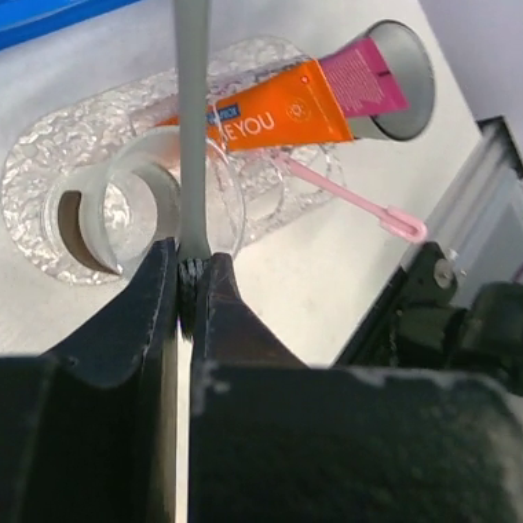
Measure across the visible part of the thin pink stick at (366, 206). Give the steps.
Real span ~ 9.8 cm
Opposite edges: (283, 165), (425, 236)
Apparent span = sqrt((425 - 283)**2 + (236 - 165)**2) = 159 px
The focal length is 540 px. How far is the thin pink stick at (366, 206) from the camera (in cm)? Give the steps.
Depth = focal length * real span / apparent span = 540 * 9.8 / 159 = 33.3 cm
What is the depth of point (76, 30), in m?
0.355
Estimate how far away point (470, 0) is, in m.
0.582
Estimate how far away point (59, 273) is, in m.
0.339
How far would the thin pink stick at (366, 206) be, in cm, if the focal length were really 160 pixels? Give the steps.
Depth = focal length * real span / apparent span = 160 * 9.8 / 159 = 9.9 cm
